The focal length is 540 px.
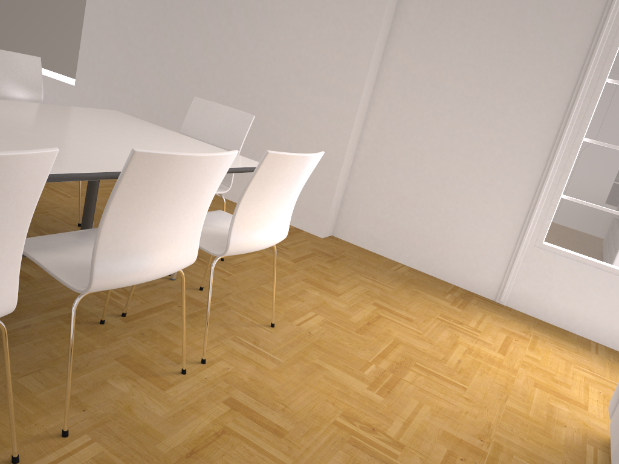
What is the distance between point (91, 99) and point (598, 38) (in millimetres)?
4633

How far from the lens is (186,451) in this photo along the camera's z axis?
1.72 m

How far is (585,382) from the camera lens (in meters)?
3.03

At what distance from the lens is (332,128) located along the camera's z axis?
169 inches

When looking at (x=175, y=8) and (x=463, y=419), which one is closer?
(x=463, y=419)

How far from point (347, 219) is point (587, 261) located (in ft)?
5.99

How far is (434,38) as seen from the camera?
13.2 feet

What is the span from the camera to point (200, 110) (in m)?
3.38

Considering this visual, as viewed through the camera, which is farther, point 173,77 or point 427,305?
point 173,77

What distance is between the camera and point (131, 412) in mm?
1831

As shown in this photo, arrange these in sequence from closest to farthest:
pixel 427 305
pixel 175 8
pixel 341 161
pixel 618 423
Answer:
pixel 618 423 < pixel 427 305 < pixel 341 161 < pixel 175 8

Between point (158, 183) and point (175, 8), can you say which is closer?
point (158, 183)

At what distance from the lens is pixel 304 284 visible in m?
3.37

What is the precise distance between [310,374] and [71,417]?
100 centimetres

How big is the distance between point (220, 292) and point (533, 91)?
255 centimetres

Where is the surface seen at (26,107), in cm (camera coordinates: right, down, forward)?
(-144, -58, 272)

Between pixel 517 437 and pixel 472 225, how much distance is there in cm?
199

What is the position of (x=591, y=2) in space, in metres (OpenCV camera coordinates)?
(1.85, -1.44, 3.52)

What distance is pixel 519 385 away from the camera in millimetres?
2779

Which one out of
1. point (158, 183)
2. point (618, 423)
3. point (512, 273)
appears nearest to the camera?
point (158, 183)

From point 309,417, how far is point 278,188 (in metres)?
0.91

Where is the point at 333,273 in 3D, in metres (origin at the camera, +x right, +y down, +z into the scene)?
(0.16, 0.37, 3.69)

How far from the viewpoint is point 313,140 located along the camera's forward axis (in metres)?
4.39
